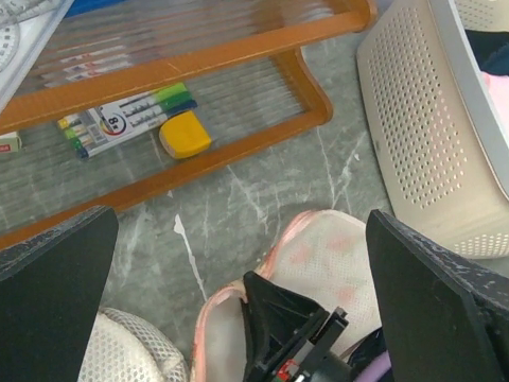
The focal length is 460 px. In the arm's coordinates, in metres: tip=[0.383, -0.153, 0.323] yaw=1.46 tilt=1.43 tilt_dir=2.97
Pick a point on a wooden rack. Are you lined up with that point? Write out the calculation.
Wooden rack: pixel (330, 4)
Spot straight below the gripper: (132, 336)
Error right in the picture ≈ 0.142 m
Error up in the picture ≈ 0.326 m
Picture right, in the arm's axes = (cos(yaw), sin(yaw)) = (cos(1.46), sin(1.46)) = (0.111, 0.994)
Picture up, in the arm's axes = (-sin(yaw), cos(yaw)) = (-0.994, 0.111)
Move = error right · picture right + error up · picture up = 0.142 · (0.111, 0.994) + 0.326 · (-0.994, 0.111) = (-0.308, 0.177) m
Goal = tip + move = (0.383, -0.153) + (-0.308, 0.177) = (0.075, 0.024) m
Length of the move = √((-0.308)² + 0.177²) = 0.355 m
Lined up (within 0.02 m)? 0.355 ≥ 0.02, so no
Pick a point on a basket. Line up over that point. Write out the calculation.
Basket: pixel (463, 195)
Spot straight below the gripper: (132, 336)
Error right in the picture ≈ 0.309 m
Error up in the picture ≈ 0.154 m
Picture right, in the arm's axes = (cos(yaw), sin(yaw)) = (cos(1.46), sin(1.46)) = (0.111, 0.994)
Picture up, in the arm's axes = (-sin(yaw), cos(yaw)) = (-0.994, 0.111)
Move = error right · picture right + error up · picture up = 0.309 · (0.111, 0.994) + 0.154 · (-0.994, 0.111) = (-0.119, 0.324) m
Goal = tip + move = (0.383, -0.153) + (-0.119, 0.324) = (0.264, 0.171) m
Length of the move = √((-0.119)² + 0.324²) = 0.345 m
Already lined up (within 0.02 m)? 0.345 ≥ 0.02, so no
